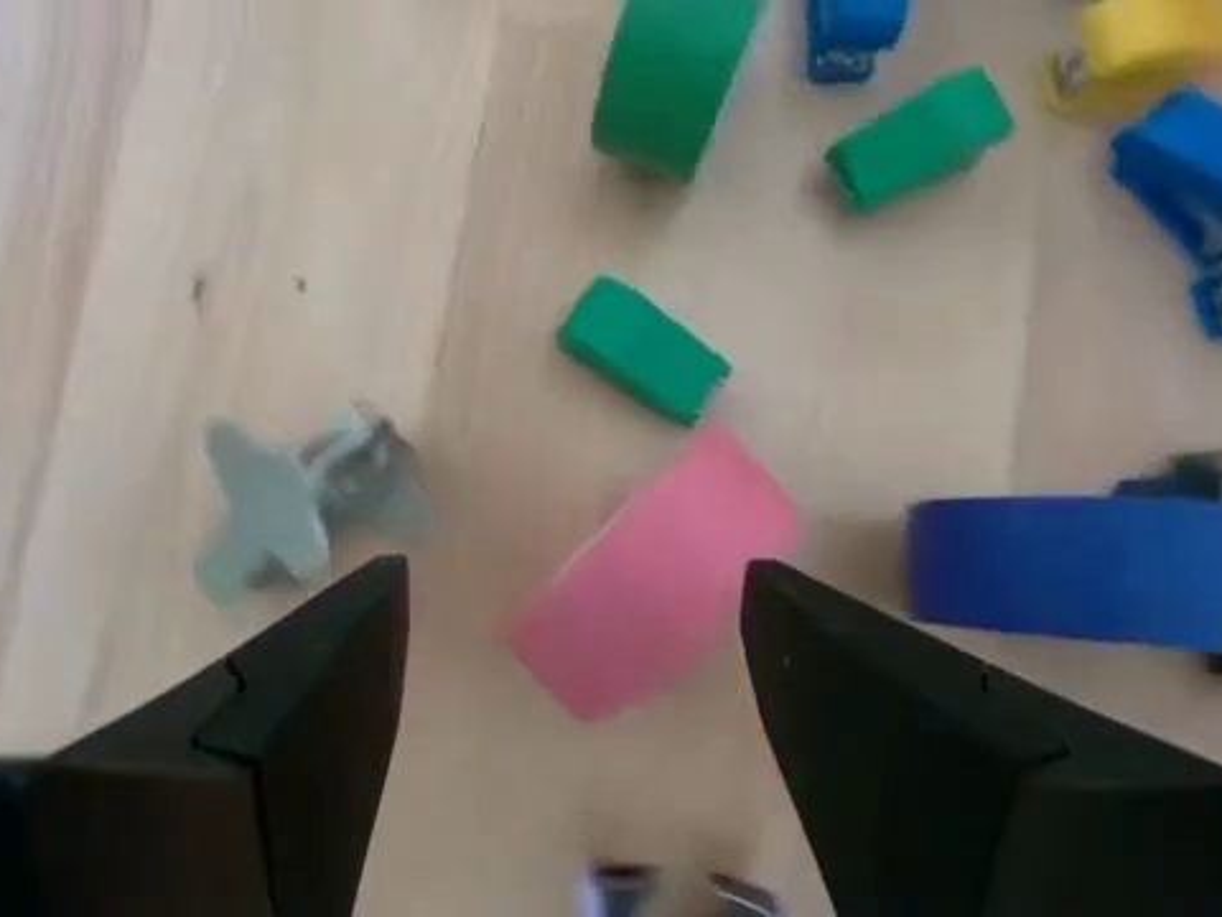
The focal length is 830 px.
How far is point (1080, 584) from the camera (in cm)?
13.9
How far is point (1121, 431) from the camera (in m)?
0.194
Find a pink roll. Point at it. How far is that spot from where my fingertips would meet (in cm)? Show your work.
Where the fingertips would meet: at (589, 598), depth ≈ 10.9 cm
Pink roll: at (632, 615), depth ≈ 14.4 cm
Ahead = object depth − fingertip depth = 14.4 − 10.9 = 3.5 cm
Right of the fingertips ≈ 1.1 cm
Down from the fingertips ≈ 0.9 cm
Distance = √(ahead² + right² + down²) = √(3.5² + 1.1² + 0.9²) = 3.8 cm
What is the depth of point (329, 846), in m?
0.074
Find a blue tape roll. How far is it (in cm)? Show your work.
Position in the image: (1090, 569)
Edge pixels: (1098, 638), (1108, 498)
Apparent span = √((1108 − 1098)² + (638 − 498)²) = 140 px
Real span ≈ 2.4 cm
Distance from the camera = focal length × real span ÷ apparent span = 830 × 2.4 ÷ 140 = 14.2 cm
